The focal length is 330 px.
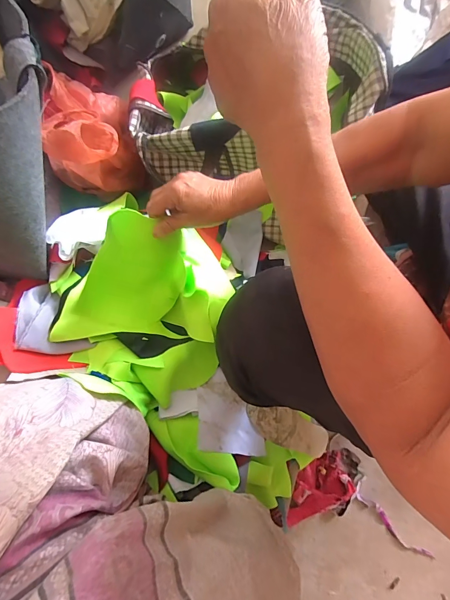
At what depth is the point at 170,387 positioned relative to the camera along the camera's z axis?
0.51m

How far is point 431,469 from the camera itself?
6.94 inches

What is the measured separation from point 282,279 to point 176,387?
0.33m

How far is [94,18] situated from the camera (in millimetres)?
598

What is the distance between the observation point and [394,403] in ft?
0.61

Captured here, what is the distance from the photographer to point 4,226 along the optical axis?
405 millimetres

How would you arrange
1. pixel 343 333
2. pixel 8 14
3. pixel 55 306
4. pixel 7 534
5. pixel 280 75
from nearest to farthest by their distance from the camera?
pixel 280 75 < pixel 343 333 < pixel 7 534 < pixel 8 14 < pixel 55 306

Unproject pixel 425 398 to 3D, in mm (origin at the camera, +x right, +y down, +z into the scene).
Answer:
(109, 54, 186)

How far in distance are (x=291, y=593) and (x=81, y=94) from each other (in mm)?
796

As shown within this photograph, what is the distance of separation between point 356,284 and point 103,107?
62.4 cm

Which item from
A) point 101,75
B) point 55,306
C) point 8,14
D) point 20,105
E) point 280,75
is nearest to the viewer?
point 280,75

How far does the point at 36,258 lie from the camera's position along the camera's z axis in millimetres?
494

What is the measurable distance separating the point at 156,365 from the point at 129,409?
0.07m

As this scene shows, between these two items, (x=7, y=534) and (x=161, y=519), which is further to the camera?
(x=161, y=519)

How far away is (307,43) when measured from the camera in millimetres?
160

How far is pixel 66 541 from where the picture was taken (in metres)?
0.33

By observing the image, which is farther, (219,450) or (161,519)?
(219,450)

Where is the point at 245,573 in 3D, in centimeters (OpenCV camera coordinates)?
(2.1, 28.0, 35.4)

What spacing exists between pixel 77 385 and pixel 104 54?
2.173 ft

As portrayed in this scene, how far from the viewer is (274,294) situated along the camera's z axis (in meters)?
0.24

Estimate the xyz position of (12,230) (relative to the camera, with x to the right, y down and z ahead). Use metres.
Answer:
(-0.277, -0.091, 0.419)

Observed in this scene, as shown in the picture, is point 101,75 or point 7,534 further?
point 101,75

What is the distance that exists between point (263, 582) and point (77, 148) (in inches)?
24.07
